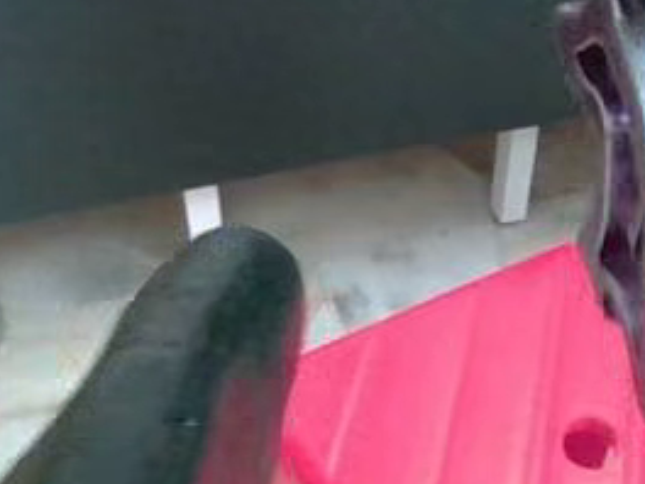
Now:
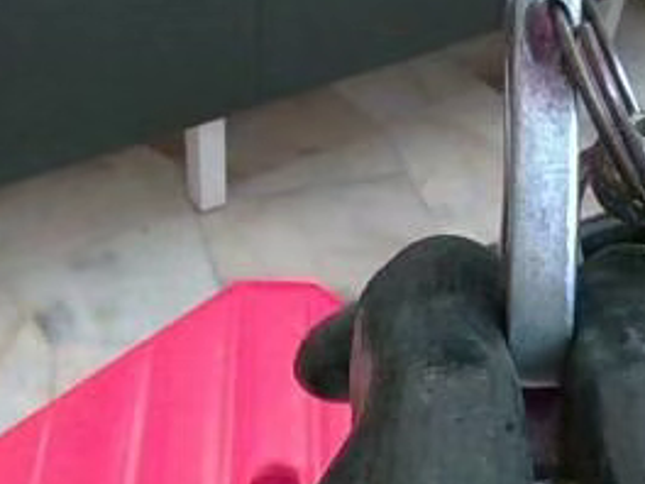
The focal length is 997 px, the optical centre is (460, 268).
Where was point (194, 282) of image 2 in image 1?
hidden
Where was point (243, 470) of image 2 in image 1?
[557, 422]
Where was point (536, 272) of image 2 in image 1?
moved
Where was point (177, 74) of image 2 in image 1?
[505, 74]
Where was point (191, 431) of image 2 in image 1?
[508, 375]
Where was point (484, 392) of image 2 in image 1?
on the gripper
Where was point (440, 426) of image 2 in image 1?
on the gripper
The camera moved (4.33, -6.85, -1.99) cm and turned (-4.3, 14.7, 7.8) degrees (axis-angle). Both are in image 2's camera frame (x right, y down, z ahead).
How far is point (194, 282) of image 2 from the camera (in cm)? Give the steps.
Match in image 1: hidden, so can't triangulate
Estimated depth ~ 124.7 cm
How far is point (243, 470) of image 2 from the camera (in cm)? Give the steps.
Match in image 1: (557, 422)
Lens distortion: small
Corrected for the turn = (557, 422) rotated by (4.3, -14.7, -7.8) degrees = (315, 350)
Parallax in y = 350 - 470 = -120 px
Pixels from centre = 350 - 268 = 82 px
Depth = (focal length * move down - pixels from centre * move ahead) / parallax = (997 * (-6.85) - 82 * (-1.99)) / (-120) = (-6829.45 - (-163.18)) / (-120) = -6666.27 / (-120) = 55.6 cm
